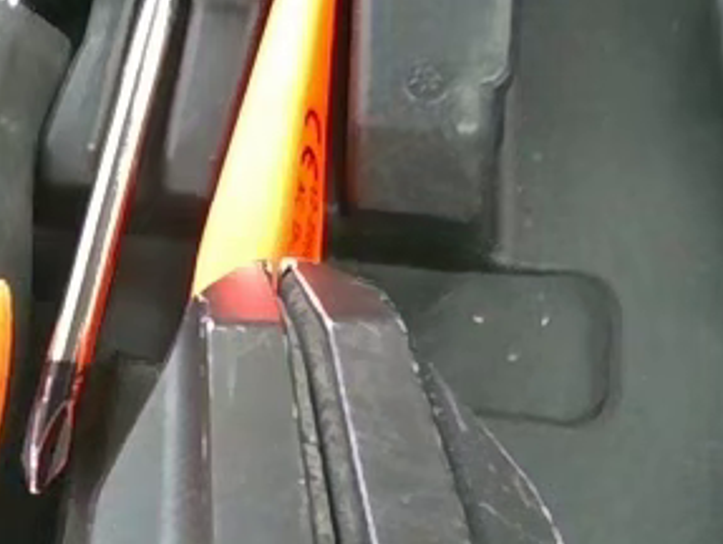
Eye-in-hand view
- Straight-line distance, point [560, 23] to point [414, 16]? Measure in cm.
- approx. 2.9 centimetres
- what depth is point [560, 23] at
Measure in cm.
- approx. 14.2 centimetres
- Give me the direct distance from point [265, 391] to point [545, 414]. Measure in cm.
- approx. 4.4 centimetres
- How much distance separates the camera from point [414, 16]? Measure in cm.
- approx. 12.2 centimetres
- Is it point [283, 530] or point [265, 391] that's closer to the camera?
- point [283, 530]
- Depth to point [56, 273], please. Measure in cm.
- approx. 12.2 centimetres
- Determine the distance from point [283, 530] to point [296, 238]. Measure in cm.
- approx. 5.4 centimetres
